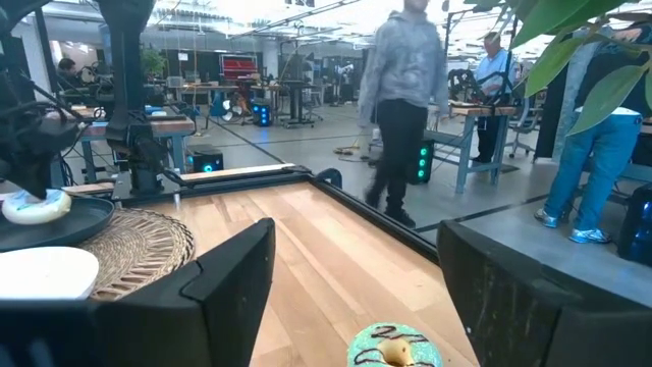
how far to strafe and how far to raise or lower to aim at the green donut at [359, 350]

right: 0.8 inches, then down: 7.3 inches

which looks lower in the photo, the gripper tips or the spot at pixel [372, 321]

the spot at pixel [372, 321]

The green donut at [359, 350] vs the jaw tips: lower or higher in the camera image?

lower

